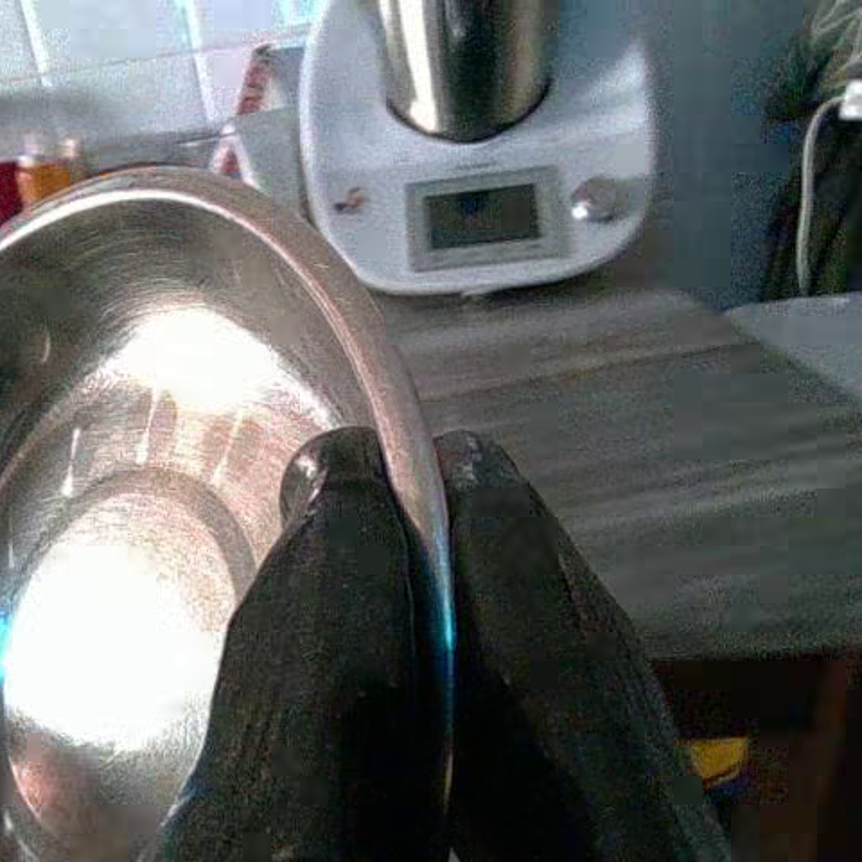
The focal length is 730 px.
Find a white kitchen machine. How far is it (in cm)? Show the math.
Location: (478, 135)
Edge pixels: (302, 147), (656, 147)
Apparent size = 656 - 302 = 354 px
Actual size ≈ 29.0 cm
Depth = focal length · actual size / apparent size = 730 · 29.0 / 354 = 59.8 cm
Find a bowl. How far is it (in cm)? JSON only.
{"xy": [35, 525], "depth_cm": 16.6}
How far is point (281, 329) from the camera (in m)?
0.12
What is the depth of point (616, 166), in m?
0.58
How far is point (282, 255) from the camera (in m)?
0.10
